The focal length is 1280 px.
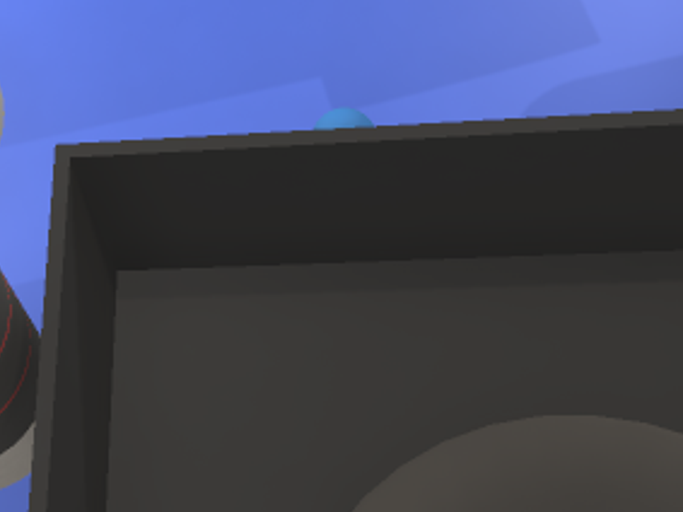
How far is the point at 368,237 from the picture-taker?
2.053ft

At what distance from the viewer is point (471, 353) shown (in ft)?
2.061

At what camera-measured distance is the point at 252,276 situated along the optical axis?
0.648 meters

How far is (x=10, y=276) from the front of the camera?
0.654 m

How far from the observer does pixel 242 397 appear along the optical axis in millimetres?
620

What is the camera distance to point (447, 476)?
588mm

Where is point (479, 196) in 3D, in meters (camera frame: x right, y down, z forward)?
(0.059, -0.026, 0.593)

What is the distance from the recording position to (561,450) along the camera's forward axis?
1.946 ft

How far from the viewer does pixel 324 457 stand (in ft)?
1.992

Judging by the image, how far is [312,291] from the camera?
0.644 m
